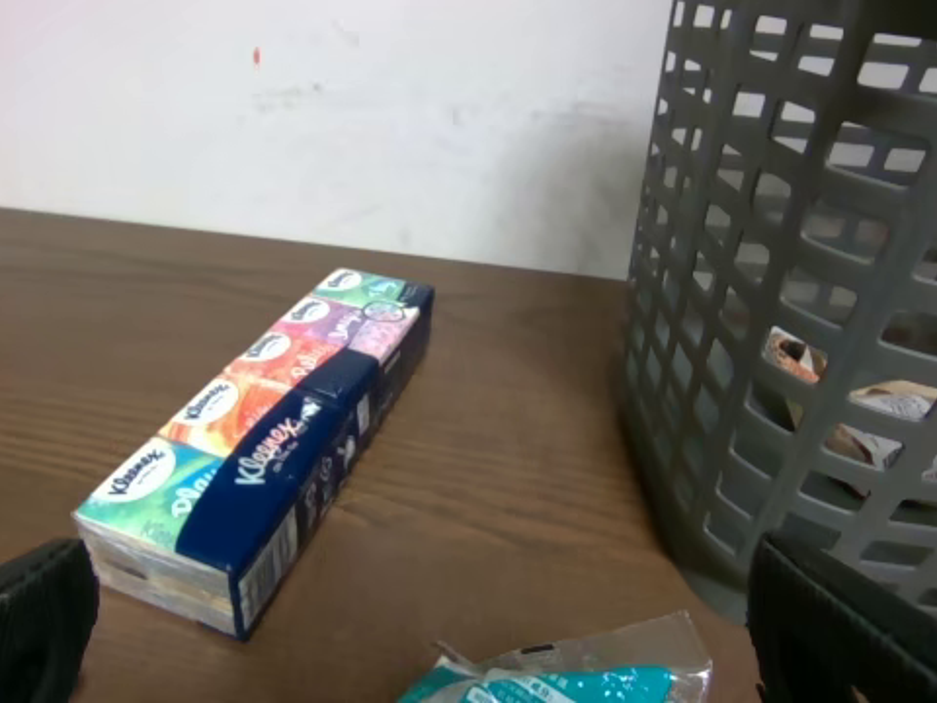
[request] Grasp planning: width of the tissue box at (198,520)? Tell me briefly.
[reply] 85 millimeters or so.
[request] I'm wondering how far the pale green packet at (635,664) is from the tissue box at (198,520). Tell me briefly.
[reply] ~164 millimeters
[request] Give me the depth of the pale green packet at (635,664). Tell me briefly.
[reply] Estimated at 182 millimeters.
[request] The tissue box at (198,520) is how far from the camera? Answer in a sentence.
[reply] The depth is 250 millimeters.
